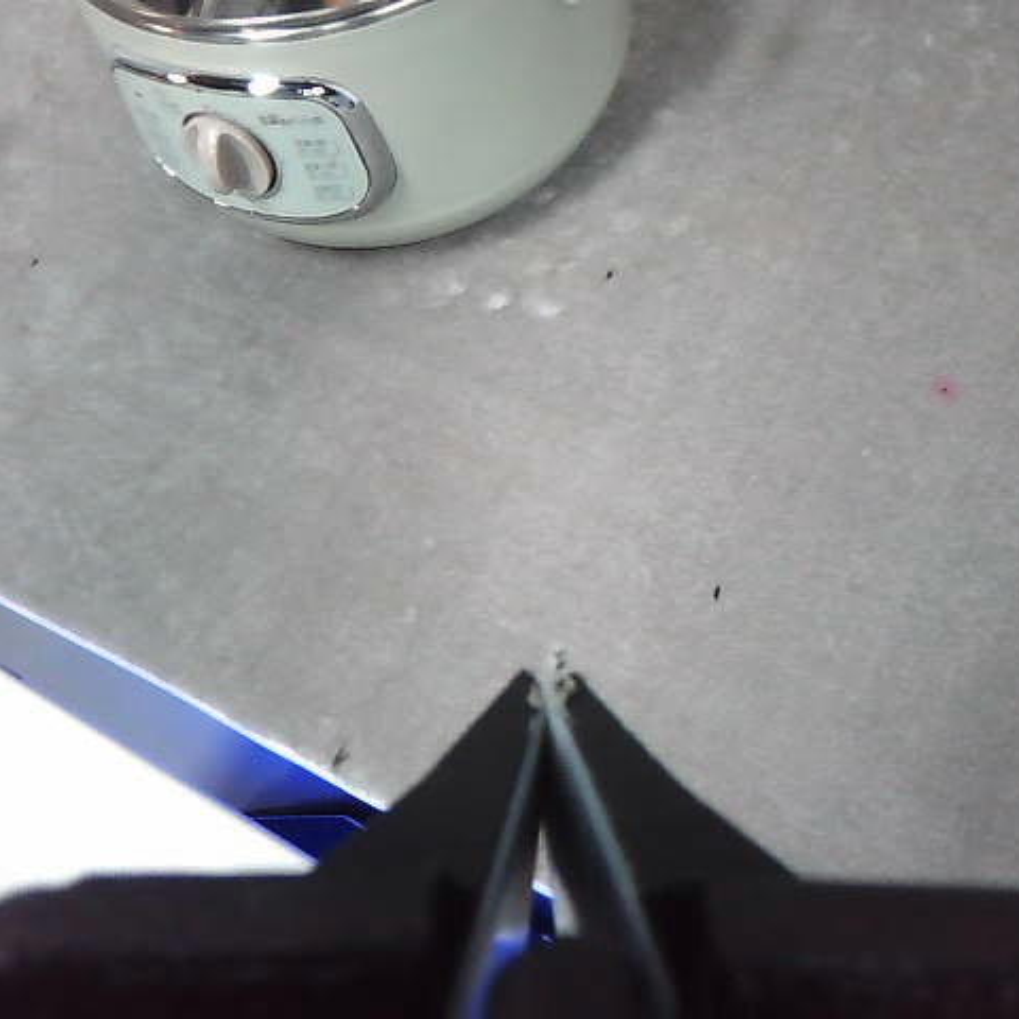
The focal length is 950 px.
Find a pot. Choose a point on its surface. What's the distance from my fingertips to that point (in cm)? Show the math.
Where the fingertips would meet: pixel (555, 690), depth ≈ 13.4 cm
Pot: pixel (436, 128), depth ≈ 39.5 cm
Ahead = object depth − fingertip depth = 39.5 − 13.4 = 26.1 cm
Right of the fingertips ≈ -4.9 cm
Down from the fingertips ≈ -18.1 cm
Distance = √(ahead² + right² + down²) = √(26.1² + (-4.9)² + (-18.1)²) = 32.1 cm
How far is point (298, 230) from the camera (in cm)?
44.1
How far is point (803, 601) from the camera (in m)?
0.374
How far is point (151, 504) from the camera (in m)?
0.427
